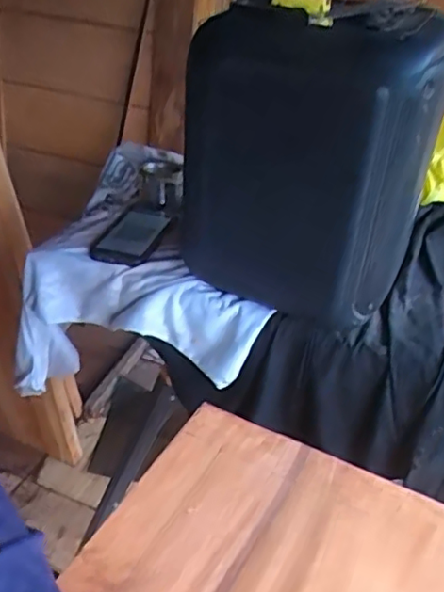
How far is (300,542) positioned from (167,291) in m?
0.402

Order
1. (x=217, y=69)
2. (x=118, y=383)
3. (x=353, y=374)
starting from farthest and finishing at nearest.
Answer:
(x=118, y=383) → (x=353, y=374) → (x=217, y=69)

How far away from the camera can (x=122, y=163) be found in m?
1.027

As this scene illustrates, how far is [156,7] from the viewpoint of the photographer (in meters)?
1.695

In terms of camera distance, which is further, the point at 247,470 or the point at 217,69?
the point at 217,69

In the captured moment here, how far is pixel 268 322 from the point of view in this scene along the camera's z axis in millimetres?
755

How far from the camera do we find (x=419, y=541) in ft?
1.550

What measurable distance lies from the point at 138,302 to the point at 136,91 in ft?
3.733

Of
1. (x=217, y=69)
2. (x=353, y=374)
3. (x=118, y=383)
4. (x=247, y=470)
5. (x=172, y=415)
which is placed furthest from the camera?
(x=118, y=383)

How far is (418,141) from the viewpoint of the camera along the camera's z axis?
0.647 m

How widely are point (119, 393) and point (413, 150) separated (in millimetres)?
1421

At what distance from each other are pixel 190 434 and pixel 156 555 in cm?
12.7

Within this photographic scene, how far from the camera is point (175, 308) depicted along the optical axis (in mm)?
794

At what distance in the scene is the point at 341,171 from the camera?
60.0 centimetres

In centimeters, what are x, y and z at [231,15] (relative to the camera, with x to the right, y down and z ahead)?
(0.9, -27.1, 60.4)

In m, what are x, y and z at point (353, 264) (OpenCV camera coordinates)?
(0.141, -0.034, 0.654)

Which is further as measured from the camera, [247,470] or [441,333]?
[441,333]

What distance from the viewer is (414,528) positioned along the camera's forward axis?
481 mm

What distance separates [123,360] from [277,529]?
1479 millimetres

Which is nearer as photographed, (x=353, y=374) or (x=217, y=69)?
(x=217, y=69)

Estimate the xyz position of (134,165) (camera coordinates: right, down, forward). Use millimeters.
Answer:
(-143, -213, 1006)

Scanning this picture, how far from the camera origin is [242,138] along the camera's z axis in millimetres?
675

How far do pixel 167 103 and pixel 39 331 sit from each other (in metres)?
1.135
